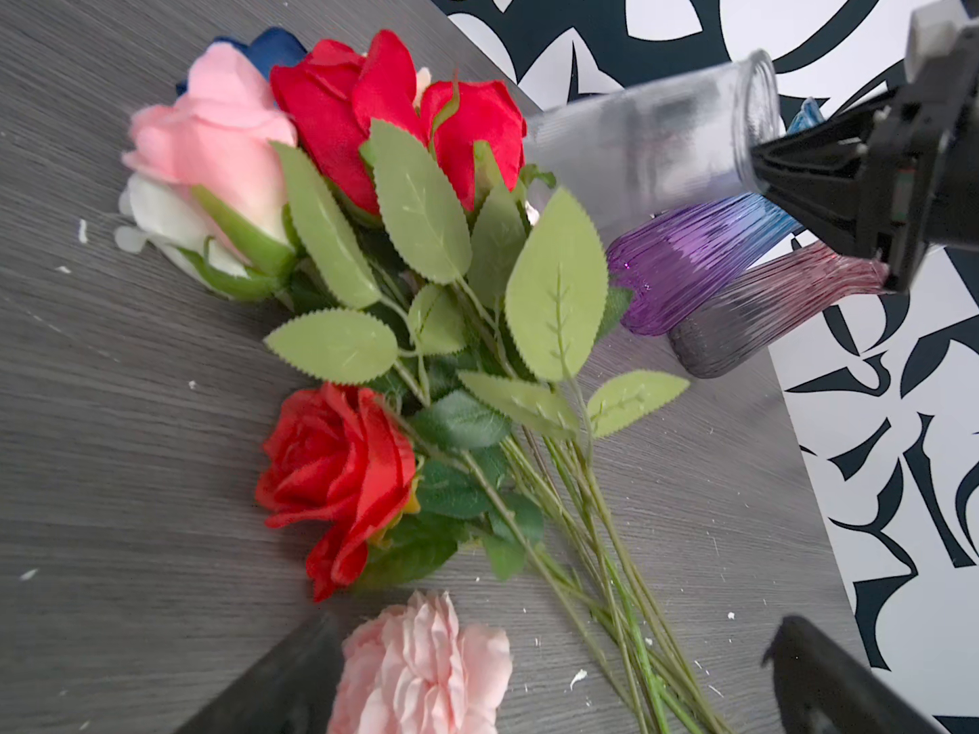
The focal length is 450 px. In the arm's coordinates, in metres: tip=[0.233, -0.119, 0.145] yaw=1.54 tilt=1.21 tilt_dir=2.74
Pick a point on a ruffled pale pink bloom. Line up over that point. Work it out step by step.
Ruffled pale pink bloom: pixel (418, 694)
Going straight down, the gripper lands at: (300, 682)
Error right in the image ≈ 0.021 m
Error up in the image ≈ -0.004 m
Image right, in the arm's axes = (cos(yaw), sin(yaw)) = (cos(1.54), sin(1.54)) = (0.031, 1.000)
Image up, in the arm's axes = (-sin(yaw), cos(yaw)) = (-1.000, 0.031)
Move = error right × image right + error up × image up = 0.021 × (0.031, 1.000) + (-0.004) × (-1.000, 0.031) = (0.005, 0.021) m
Goal = tip + move = (0.233, -0.119) + (0.005, 0.021) = (0.238, -0.098) m
Length of the move = √(0.005² + 0.021²) = 0.022 m
Lined up already (within 0.02 m)? 0.022 ≥ 0.02, so no
